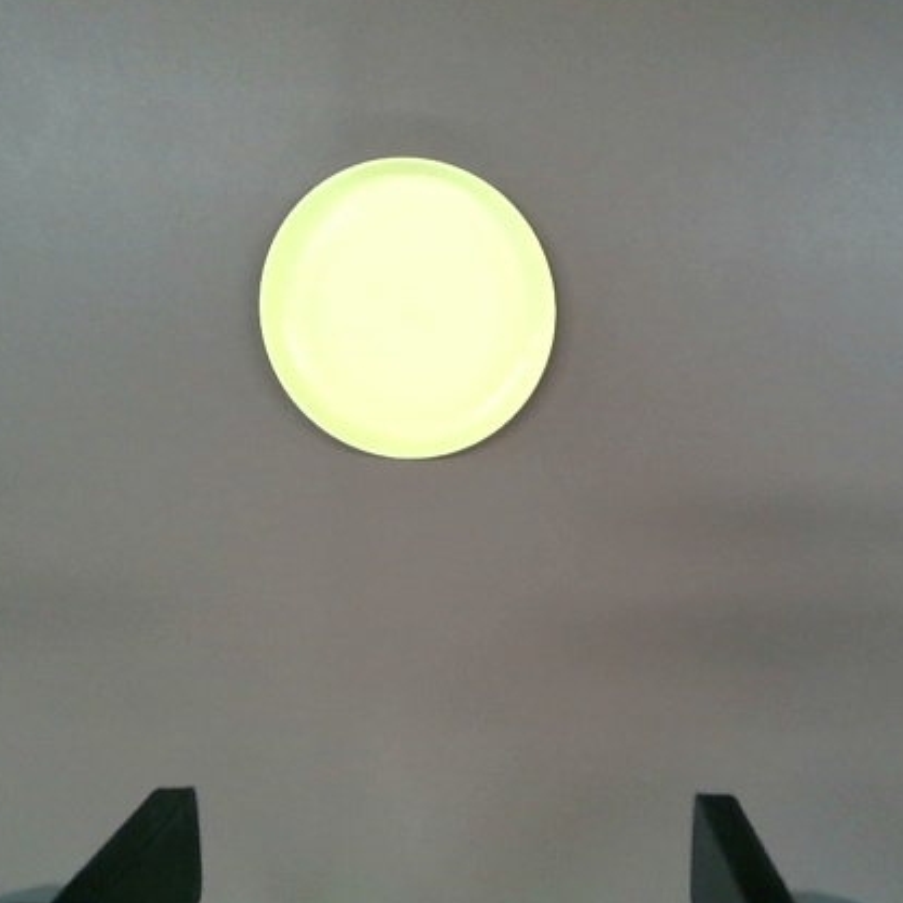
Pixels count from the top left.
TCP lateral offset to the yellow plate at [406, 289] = 2.0in to the left
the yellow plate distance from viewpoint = 21.1in
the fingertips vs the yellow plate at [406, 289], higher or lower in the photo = lower
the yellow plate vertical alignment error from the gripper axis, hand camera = 6.2in up
